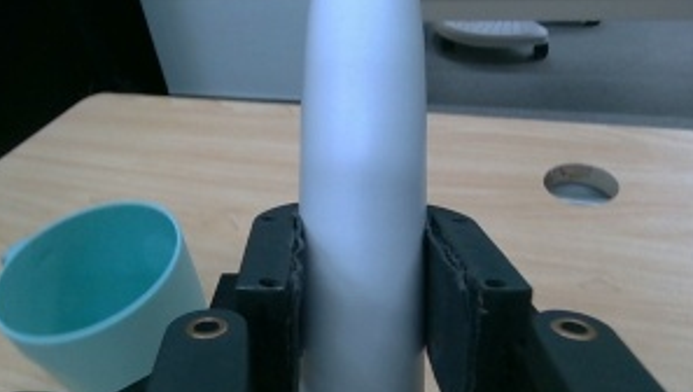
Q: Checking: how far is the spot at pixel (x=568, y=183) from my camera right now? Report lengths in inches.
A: Maybe 15.4 inches.
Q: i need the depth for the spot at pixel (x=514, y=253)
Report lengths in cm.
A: Close to 33.0 centimetres.
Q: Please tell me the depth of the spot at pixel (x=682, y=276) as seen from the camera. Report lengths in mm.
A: It's about 302 millimetres away.
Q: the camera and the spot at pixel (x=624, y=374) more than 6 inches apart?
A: No
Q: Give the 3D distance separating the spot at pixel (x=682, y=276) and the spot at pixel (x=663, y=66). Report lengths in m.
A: roughly 1.639 metres
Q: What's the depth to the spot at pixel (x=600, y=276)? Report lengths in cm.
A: 30.8 centimetres or so.
